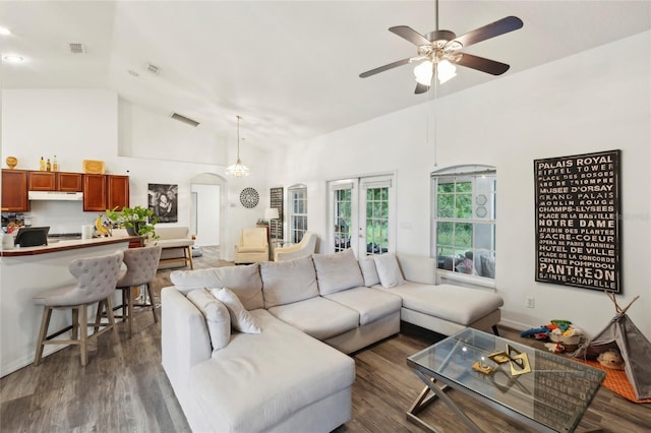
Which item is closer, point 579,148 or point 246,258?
point 579,148

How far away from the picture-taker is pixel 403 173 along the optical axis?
464 centimetres

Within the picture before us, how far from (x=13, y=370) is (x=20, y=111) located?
5.62 meters

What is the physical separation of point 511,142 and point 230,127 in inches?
233

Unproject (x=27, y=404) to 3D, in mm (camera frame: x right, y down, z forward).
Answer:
(-2154, 1359, 2100)

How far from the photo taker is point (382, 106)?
4617 mm

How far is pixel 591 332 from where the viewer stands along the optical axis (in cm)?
296

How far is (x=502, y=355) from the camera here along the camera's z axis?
80.9 inches

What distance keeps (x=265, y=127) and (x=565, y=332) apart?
608cm

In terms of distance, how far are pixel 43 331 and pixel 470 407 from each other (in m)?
3.62

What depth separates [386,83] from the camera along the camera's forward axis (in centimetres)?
396

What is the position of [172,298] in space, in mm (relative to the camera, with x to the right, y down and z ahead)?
(-1184, 633, 2242)

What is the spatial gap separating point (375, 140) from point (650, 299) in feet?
12.6

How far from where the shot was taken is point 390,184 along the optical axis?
491 cm

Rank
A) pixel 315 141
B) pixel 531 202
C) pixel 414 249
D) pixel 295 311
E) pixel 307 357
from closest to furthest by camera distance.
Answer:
pixel 307 357 → pixel 295 311 → pixel 531 202 → pixel 414 249 → pixel 315 141

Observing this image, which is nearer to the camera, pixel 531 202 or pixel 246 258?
pixel 531 202

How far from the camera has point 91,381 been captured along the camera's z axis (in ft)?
7.82

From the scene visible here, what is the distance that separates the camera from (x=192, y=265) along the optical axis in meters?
7.05

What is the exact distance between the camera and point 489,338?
2373 mm

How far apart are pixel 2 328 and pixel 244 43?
3.71 meters

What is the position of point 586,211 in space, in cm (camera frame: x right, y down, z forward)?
(264, -5, 294)

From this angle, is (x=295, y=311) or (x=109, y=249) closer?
(x=295, y=311)

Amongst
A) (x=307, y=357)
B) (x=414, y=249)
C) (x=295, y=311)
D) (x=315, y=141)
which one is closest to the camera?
(x=307, y=357)
